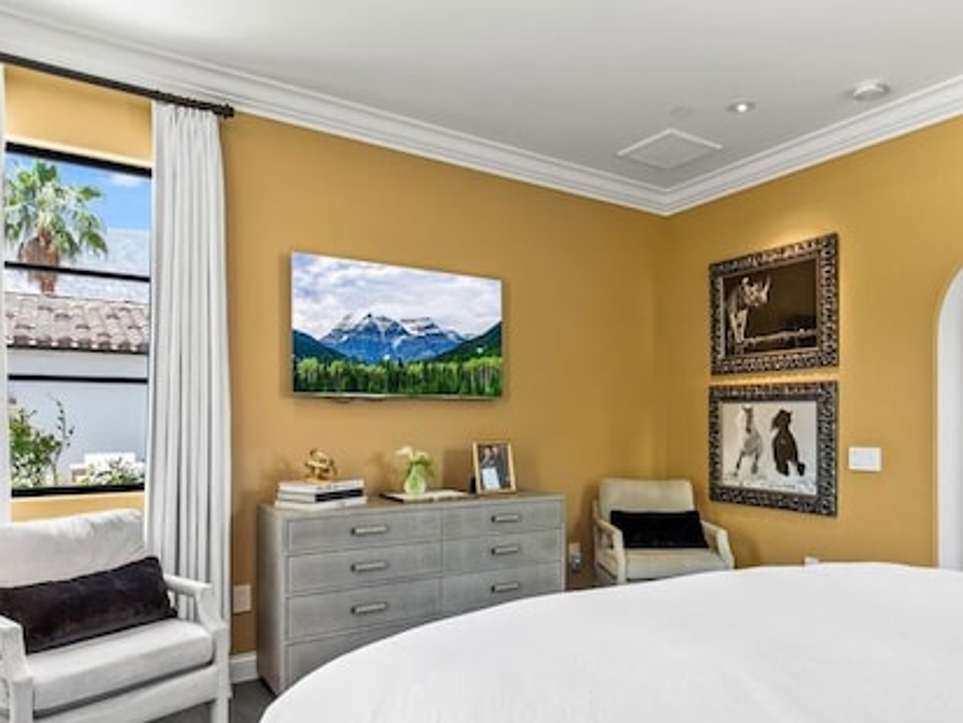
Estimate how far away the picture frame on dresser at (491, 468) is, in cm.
407.4
